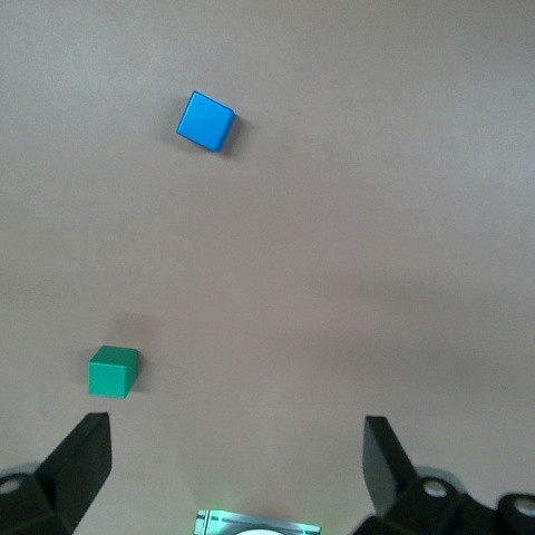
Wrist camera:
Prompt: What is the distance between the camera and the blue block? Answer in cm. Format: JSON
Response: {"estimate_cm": 47.3}

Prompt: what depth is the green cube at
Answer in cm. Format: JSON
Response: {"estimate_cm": 55.5}

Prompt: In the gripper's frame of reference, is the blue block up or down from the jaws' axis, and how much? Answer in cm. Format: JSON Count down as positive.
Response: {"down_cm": -18.4}

